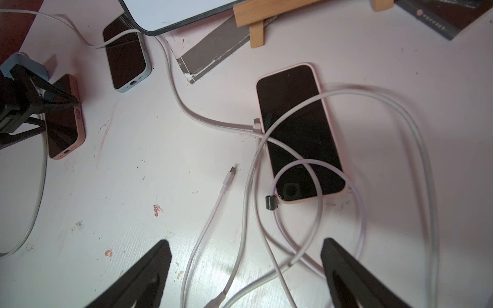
Q: How far ahead along the tool axis is the pink-cased phone at 344,189 from the TCP (inches)?
A: about 3 inches
Q: Which way, and how far, should the hand shift sideways to be centered on the pink-cased phone at 344,189 (inches)?
A: right 4 inches
